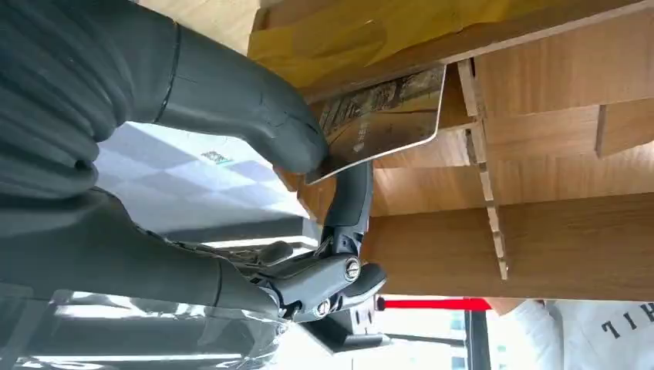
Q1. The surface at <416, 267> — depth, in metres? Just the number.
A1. 0.271

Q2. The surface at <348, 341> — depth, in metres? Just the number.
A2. 1.186

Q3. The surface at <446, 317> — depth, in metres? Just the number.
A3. 3.468

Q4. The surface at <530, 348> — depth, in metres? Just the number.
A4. 0.724

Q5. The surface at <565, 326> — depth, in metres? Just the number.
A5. 0.728

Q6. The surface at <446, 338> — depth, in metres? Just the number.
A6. 3.418

